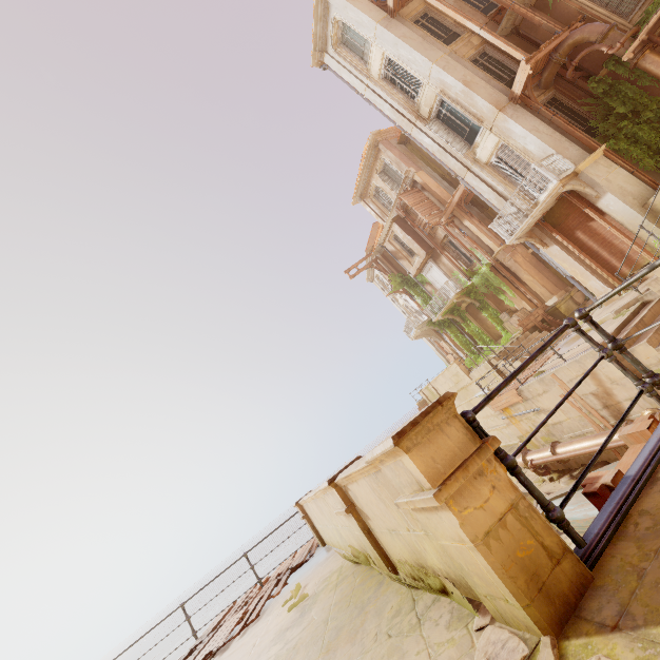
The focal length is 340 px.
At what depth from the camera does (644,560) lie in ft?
5.51

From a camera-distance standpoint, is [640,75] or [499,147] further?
[499,147]

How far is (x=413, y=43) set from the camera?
15.3 metres

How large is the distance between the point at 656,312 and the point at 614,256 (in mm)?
4236

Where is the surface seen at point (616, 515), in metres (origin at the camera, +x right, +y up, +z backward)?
(1.74, -1.12, -2.04)

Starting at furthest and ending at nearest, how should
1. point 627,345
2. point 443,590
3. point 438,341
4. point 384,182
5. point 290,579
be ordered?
point 438,341 > point 384,182 > point 627,345 > point 290,579 > point 443,590

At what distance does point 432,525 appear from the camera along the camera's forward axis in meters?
2.13

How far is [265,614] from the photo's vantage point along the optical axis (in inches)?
250

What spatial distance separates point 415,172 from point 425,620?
81.5 feet

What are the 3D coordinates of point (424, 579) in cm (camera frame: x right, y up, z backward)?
(80, -211, -286)

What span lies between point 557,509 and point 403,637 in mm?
1590

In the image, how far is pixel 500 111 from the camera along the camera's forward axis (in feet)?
44.5

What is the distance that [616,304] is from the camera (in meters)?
12.5

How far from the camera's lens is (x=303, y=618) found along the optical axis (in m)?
4.59

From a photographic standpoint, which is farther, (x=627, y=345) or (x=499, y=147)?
(x=499, y=147)

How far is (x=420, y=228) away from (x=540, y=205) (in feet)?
42.3

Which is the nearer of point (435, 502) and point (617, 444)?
point (435, 502)

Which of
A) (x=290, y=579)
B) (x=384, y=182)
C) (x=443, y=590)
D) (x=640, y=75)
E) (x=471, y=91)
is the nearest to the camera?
(x=443, y=590)

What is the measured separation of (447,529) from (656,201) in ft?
48.1

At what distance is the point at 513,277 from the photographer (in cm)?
2103

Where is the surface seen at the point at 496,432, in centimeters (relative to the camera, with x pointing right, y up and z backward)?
(1022, -631, -2072)

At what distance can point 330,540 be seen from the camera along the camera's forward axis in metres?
7.20

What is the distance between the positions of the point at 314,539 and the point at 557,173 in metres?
14.7
